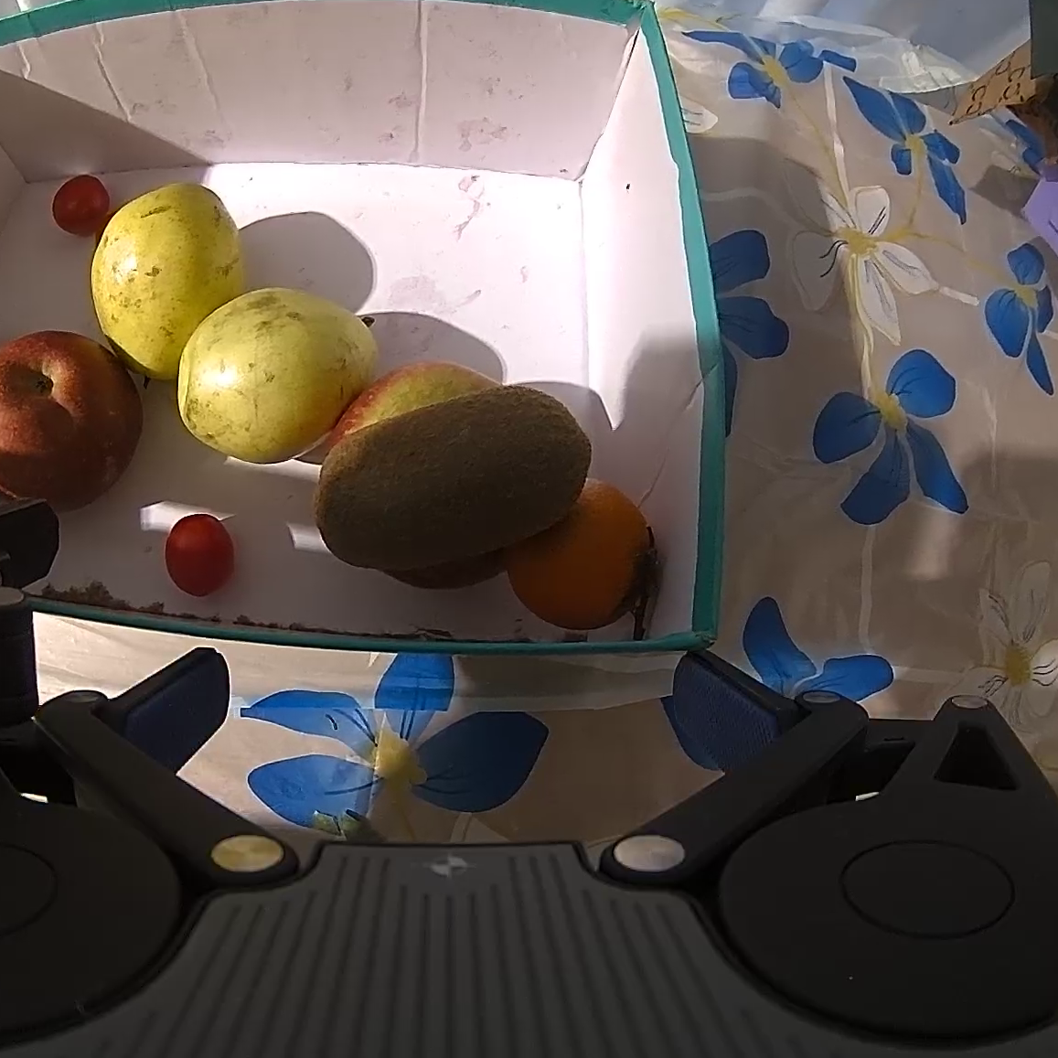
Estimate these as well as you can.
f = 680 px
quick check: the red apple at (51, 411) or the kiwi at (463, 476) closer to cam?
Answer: The kiwi.
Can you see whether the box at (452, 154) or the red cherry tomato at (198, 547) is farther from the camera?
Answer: The box.
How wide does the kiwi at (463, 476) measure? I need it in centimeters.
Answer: 3.6 centimeters.
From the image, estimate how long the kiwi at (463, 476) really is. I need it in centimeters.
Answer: 6.5 centimeters.
